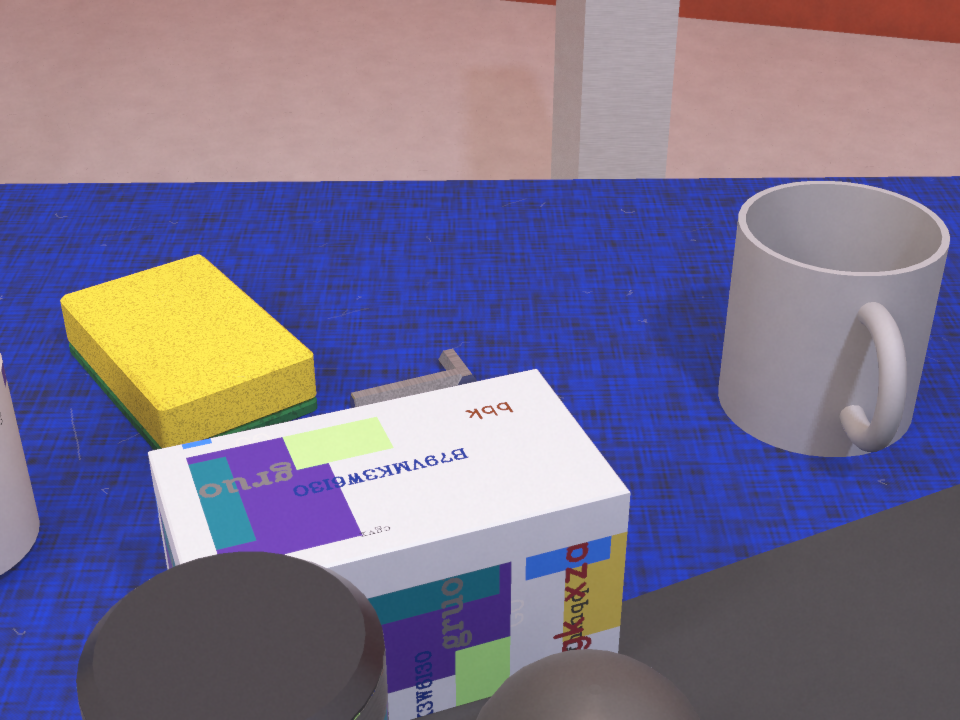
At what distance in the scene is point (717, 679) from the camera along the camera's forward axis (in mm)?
445

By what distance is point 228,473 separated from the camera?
1.375 ft

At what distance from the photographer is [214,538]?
39.3 cm

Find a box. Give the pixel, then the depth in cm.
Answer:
[426, 525], 39.8 cm

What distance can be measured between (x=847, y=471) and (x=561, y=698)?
237 mm

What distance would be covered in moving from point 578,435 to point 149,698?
193 mm

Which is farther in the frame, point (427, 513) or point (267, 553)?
point (427, 513)

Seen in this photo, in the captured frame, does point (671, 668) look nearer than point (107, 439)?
Yes

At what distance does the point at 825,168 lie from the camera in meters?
2.546

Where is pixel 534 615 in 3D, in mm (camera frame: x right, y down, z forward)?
(17, 81, 425)

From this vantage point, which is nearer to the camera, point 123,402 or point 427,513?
point 427,513

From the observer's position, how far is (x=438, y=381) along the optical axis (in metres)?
0.584

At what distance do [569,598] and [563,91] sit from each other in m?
1.495

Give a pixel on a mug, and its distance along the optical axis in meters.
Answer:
(829, 317), 0.516 meters

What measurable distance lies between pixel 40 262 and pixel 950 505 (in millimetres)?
453

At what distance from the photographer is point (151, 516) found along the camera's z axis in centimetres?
51.9

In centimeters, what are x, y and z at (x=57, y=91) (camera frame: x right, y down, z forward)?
(-90.0, -57.2, 286.9)

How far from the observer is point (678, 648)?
0.457 metres

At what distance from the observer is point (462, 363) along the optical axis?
1.951 feet
